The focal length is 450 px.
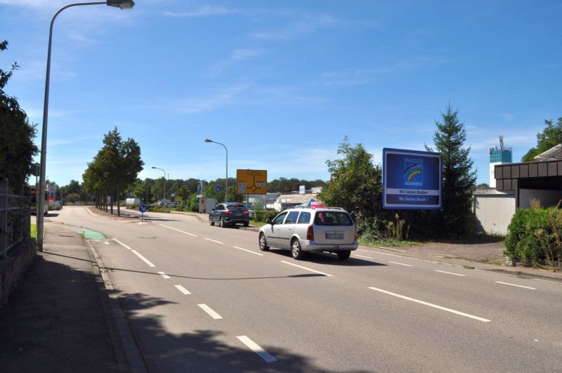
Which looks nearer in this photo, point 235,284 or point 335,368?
point 335,368

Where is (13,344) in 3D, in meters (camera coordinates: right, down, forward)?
(-3.10, 1.83, 5.26)

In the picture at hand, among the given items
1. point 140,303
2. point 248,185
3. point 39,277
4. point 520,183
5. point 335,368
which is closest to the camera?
point 335,368

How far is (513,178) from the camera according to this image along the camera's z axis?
17812 mm

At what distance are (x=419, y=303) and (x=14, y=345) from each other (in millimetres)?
6152

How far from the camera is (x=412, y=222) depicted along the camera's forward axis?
22984 millimetres

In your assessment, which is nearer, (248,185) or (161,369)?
(161,369)

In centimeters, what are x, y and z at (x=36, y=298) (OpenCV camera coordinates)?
(-410, 188, 761)

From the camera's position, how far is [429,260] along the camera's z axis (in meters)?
15.6

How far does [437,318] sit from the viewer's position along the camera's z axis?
692 cm

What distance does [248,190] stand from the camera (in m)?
42.9

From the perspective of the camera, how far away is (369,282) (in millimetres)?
10148

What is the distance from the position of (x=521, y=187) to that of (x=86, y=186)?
2523 inches

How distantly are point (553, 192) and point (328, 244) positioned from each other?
12851mm

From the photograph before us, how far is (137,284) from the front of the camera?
9859 mm

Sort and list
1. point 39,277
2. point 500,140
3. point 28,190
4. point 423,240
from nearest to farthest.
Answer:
point 39,277, point 28,190, point 423,240, point 500,140

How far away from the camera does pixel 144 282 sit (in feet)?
32.9

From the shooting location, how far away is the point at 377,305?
7.74 metres

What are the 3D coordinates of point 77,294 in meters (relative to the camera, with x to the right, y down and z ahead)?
(-3.64, 1.94, 8.12)

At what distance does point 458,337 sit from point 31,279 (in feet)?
26.7

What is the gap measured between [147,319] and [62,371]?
236 centimetres

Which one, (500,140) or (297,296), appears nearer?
(297,296)

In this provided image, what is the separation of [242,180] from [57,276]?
33401 mm
